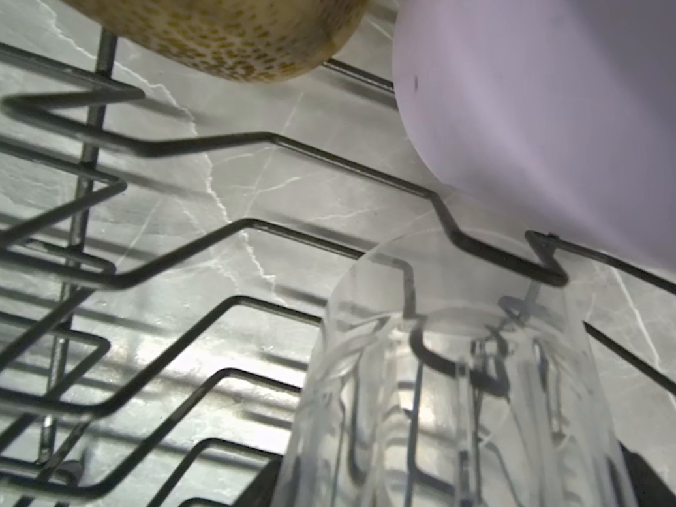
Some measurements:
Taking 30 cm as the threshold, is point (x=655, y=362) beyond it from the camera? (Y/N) N
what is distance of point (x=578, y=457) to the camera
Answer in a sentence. From the lens, point (x=578, y=457) is about 6.2 cm away.
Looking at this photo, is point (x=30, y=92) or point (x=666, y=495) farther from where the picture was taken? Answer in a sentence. Between point (x=666, y=495) and point (x=30, y=92), the one that lies farther from the camera is point (x=30, y=92).
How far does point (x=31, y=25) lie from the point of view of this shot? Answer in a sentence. Point (x=31, y=25) sits 16.9 cm from the camera.
